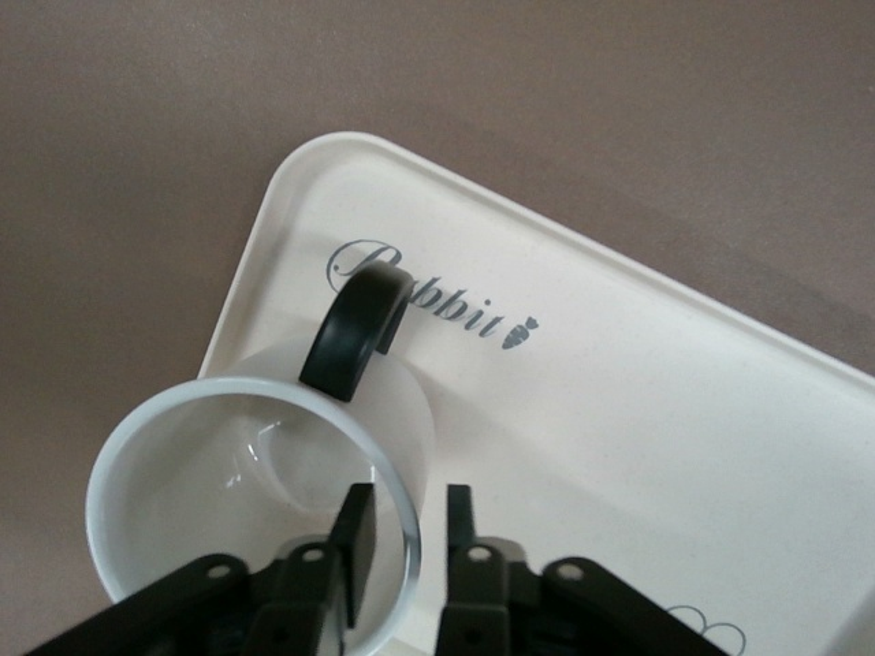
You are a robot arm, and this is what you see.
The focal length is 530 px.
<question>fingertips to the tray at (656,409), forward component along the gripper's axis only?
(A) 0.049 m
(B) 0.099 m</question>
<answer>A</answer>
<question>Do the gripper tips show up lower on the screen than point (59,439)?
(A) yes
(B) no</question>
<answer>A</answer>
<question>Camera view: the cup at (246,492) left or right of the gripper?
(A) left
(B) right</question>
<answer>A</answer>
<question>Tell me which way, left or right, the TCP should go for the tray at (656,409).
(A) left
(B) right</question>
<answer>B</answer>
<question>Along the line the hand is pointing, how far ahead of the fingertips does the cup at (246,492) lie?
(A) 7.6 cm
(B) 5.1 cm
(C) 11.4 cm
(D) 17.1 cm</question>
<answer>B</answer>
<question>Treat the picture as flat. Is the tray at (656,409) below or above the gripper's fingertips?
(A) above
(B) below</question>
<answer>A</answer>
